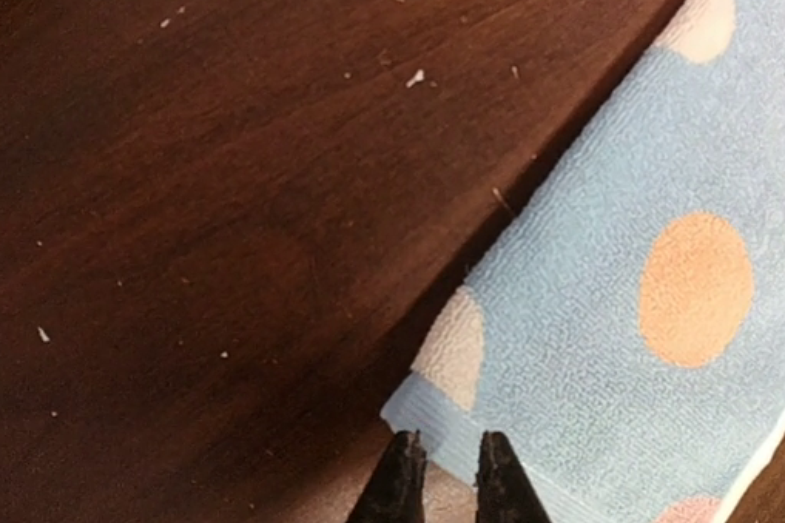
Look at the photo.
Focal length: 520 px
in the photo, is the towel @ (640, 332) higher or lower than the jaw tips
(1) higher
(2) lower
(1)
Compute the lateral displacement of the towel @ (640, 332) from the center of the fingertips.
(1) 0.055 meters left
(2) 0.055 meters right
(2)
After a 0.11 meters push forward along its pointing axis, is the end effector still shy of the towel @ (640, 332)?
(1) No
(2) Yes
(1)
